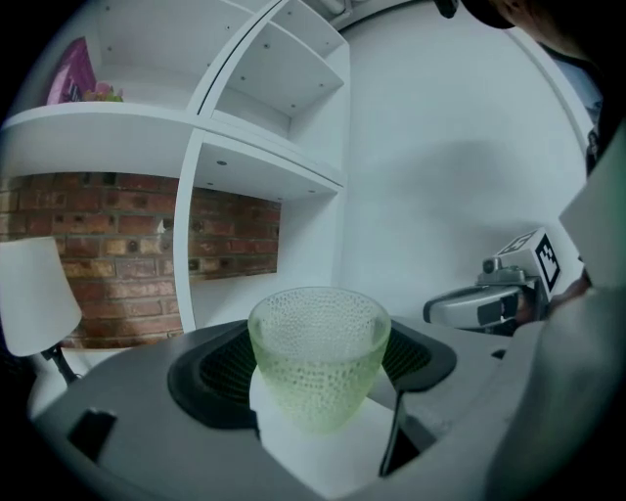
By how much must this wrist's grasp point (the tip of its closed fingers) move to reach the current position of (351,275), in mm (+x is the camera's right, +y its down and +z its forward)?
(123, 43, 404)

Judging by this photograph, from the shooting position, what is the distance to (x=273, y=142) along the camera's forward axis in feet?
0.596

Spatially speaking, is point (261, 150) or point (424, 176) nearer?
point (261, 150)

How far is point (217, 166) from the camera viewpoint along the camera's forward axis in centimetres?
18.9

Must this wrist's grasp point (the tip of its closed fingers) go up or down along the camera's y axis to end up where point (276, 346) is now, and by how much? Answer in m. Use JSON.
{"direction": "down", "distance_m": 0.022}

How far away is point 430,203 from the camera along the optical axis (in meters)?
0.336

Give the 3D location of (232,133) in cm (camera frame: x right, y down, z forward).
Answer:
(-10.2, -14.2, 14.1)

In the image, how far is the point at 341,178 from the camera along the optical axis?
0.993 feet

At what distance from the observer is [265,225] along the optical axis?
0.523 metres

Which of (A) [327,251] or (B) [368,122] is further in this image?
(B) [368,122]

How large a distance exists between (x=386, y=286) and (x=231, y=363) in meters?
0.458

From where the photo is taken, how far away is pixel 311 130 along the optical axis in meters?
0.368

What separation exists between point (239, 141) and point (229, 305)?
0.253m

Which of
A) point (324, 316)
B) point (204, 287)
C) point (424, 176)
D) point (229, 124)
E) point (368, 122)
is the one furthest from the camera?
point (368, 122)

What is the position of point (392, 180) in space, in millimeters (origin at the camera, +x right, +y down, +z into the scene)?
(242, -212, 406)

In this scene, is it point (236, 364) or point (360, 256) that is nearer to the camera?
point (236, 364)

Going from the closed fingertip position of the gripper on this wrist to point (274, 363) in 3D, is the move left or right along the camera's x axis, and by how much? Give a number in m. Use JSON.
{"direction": "left", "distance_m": 0.027}

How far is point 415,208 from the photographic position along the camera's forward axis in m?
0.367

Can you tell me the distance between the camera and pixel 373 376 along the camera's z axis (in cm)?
6.4

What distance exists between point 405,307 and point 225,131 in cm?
55.5

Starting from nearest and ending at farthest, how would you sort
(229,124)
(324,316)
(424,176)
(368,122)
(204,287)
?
(324,316), (229,124), (204,287), (424,176), (368,122)

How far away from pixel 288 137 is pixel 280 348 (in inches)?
23.15

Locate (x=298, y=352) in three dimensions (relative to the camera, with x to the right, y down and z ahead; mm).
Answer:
(-13, 86, 106)

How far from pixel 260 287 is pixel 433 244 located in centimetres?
46.1

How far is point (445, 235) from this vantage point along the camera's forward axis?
31.4cm

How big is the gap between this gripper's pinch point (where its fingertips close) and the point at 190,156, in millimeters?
210

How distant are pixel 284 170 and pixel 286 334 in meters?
0.221
